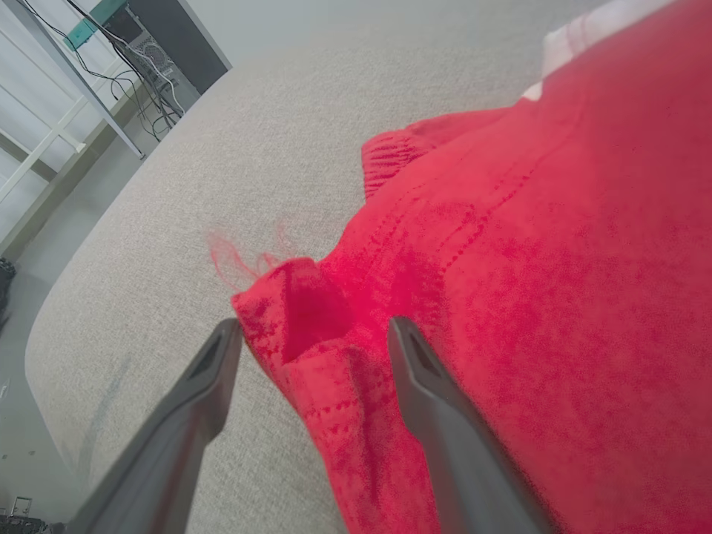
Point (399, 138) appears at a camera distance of 14.0 cm.
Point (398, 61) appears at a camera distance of 25.4 cm.
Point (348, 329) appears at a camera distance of 11.5 cm.
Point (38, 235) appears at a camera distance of 160.6 cm.
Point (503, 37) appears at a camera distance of 21.2 cm.
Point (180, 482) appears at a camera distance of 5.9 cm.
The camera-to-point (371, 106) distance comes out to 23.4 cm.
